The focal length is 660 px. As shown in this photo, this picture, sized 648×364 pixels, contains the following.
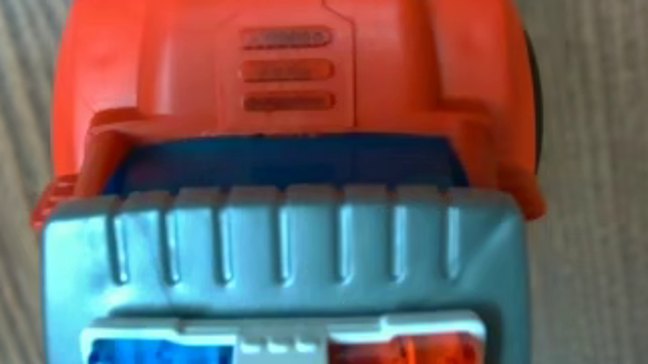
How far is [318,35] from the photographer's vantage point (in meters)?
0.068

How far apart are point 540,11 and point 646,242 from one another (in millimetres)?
51

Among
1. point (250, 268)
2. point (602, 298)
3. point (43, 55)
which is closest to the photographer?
point (250, 268)

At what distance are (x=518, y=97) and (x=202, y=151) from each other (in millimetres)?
34

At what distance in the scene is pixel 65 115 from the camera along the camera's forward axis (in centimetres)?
7.2

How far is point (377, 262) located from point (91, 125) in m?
0.034

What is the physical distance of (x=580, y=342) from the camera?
0.135 m

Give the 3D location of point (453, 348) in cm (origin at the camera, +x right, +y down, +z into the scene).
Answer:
(1.2, 1.5, 5.8)

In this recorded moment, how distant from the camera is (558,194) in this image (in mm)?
122

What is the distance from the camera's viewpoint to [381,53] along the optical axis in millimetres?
68

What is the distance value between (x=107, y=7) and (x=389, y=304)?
4.4 centimetres

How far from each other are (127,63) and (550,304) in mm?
98

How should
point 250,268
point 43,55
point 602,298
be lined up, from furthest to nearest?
1. point 602,298
2. point 43,55
3. point 250,268

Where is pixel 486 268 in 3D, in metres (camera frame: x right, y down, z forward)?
(0.014, 0.008, 0.059)

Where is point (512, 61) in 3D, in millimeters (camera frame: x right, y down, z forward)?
(20, -13, 71)

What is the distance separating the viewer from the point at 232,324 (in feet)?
0.191

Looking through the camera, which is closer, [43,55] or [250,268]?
[250,268]

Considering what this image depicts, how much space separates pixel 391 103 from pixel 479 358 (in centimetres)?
2.7

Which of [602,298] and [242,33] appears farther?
[602,298]

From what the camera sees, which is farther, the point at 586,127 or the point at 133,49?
the point at 586,127

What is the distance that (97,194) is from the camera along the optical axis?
6.4 cm

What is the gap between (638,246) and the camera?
0.127 metres

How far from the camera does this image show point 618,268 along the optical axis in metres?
0.129
